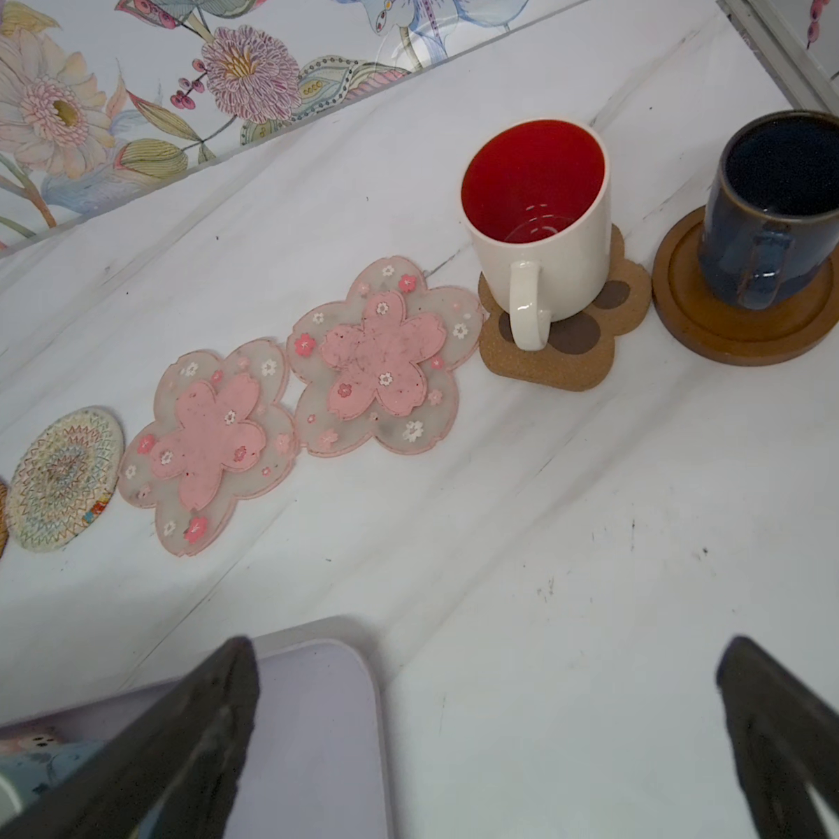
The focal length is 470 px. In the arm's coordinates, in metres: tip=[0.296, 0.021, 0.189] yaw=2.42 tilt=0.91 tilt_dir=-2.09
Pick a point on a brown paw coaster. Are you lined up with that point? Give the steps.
Brown paw coaster: pixel (572, 362)
Where the gripper would land if it went straight down: (558, 634)
Error right in the image ≈ 0.020 m
Error up in the image ≈ 0.147 m
Image right, in the arm's axes = (cos(yaw), sin(yaw)) = (cos(2.42), sin(2.42)) = (-0.751, 0.661)
Image up, in the arm's axes = (-sin(yaw), cos(yaw)) = (-0.661, -0.751)
Move = error right × image right + error up × image up = 0.020 × (-0.751, 0.661) + 0.147 × (-0.661, -0.751) = (-0.112, -0.097) m
Goal = tip + move = (0.296, 0.021) + (-0.112, -0.097) = (0.184, -0.076) m
Length of the move = √((-0.112)² + (-0.097)²) = 0.148 m
Lined up (within 0.02 m)? 0.148 ≥ 0.02, so no
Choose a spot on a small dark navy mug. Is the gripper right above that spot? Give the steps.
Small dark navy mug: pixel (796, 161)
Where the gripper would land if it went straight down: (558, 634)
Error right in the image ≈ 0.141 m
Error up in the image ≈ 0.206 m
Image right, in the arm's axes = (cos(yaw), sin(yaw)) = (cos(2.42), sin(2.42)) = (-0.751, 0.661)
Image up, in the arm's axes = (-sin(yaw), cos(yaw)) = (-0.661, -0.751)
Move = error right × image right + error up × image up = 0.141 × (-0.751, 0.661) + 0.206 × (-0.661, -0.751) = (-0.242, -0.062) m
Goal = tip + move = (0.296, 0.021) + (-0.242, -0.062) = (0.054, -0.041) m
Length of the move = √((-0.242)² + (-0.062)²) = 0.250 m
Lined up (within 0.02 m)? 0.250 ≥ 0.02, so no
